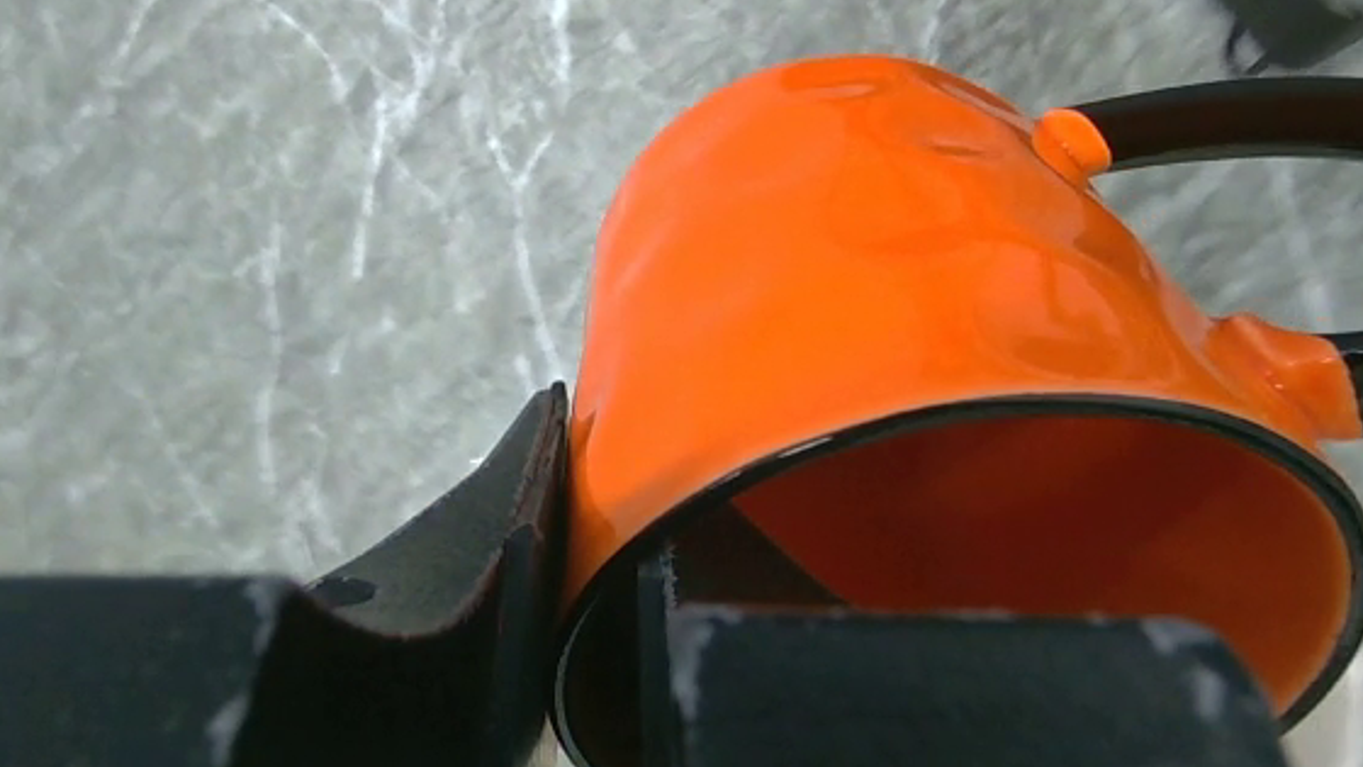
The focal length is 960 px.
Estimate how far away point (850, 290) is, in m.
0.095
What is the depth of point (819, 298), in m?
0.096
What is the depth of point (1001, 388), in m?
0.080
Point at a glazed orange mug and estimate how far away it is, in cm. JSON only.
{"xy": [884, 337], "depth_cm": 8.8}
